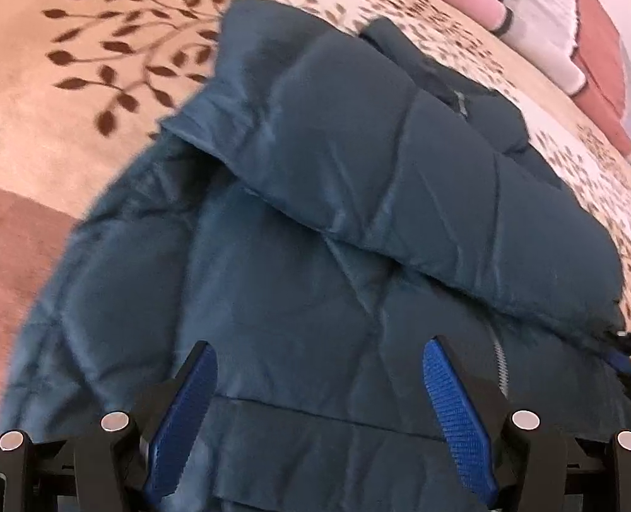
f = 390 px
> The spot at pixel (362, 359) and the spot at pixel (426, 96): which one is nearer to the camera?
the spot at pixel (362, 359)
> The spot at pixel (94, 341) and the spot at pixel (15, 58): which one is nearer to the camera?
the spot at pixel (94, 341)
> The spot at pixel (476, 256) and the spot at pixel (341, 218): which one is nearer to the camera?
the spot at pixel (341, 218)
> Estimate depth: the spot at pixel (613, 198).
0.653 m
> Distance, the spot at pixel (94, 341) to the spot at pixel (341, 218)?
0.134 m
